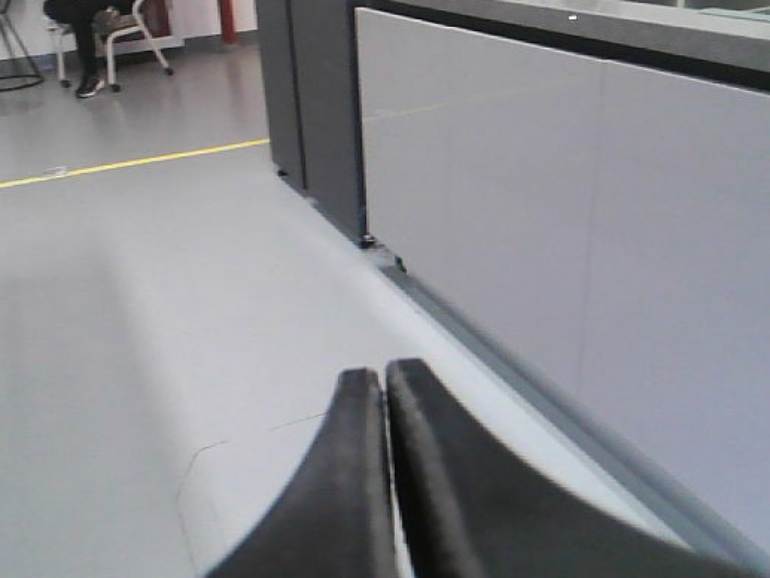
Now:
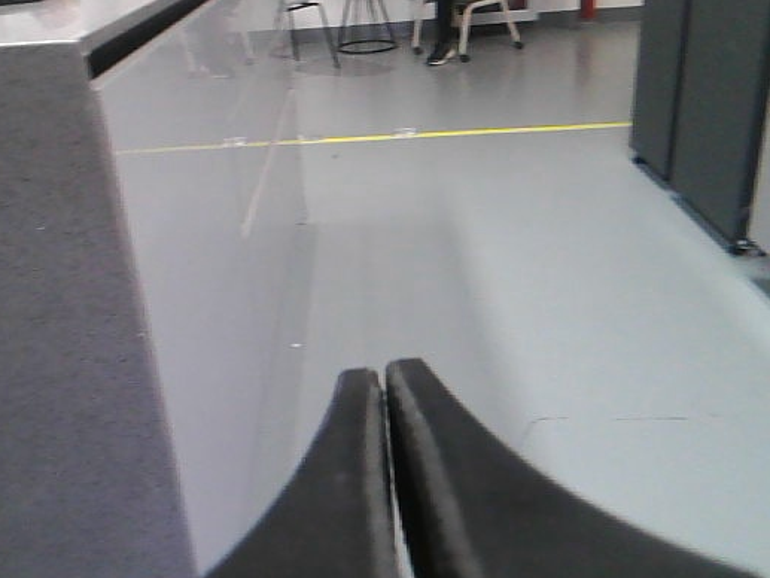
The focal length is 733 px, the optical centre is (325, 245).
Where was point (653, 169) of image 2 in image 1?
[293, 179]
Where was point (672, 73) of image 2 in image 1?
[291, 91]
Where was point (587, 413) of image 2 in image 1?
[246, 431]
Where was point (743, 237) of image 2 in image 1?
[367, 232]
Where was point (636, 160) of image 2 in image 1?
[280, 173]
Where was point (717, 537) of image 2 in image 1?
hidden
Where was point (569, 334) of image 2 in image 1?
[227, 355]
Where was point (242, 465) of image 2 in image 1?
out of view
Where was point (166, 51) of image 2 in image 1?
out of view
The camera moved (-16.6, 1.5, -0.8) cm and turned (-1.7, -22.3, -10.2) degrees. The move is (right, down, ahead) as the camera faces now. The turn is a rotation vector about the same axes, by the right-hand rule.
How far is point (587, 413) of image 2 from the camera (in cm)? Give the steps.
In image 1: (246, 431)
Lens distortion: small
Corrected for the turn = (246, 431) rotated by (1.7, 22.3, 10.2) degrees = (504, 421)
Parallax in x = 504 - 587 = -83 px
Pixels from centre = 504 - 325 = 179 px
Depth = (focal length * move right - pixels from centre * move ahead) / parallax = (733 * (-16.6) - 179 * (-0.8)) / (-83) = (-12167.8 - (-143.2)) / (-83) = -12024.6 / (-83) = 144.9 cm
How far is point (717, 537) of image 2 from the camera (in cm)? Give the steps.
In image 1: hidden, so can't triangulate
Depth by eye ~ 117.2 cm
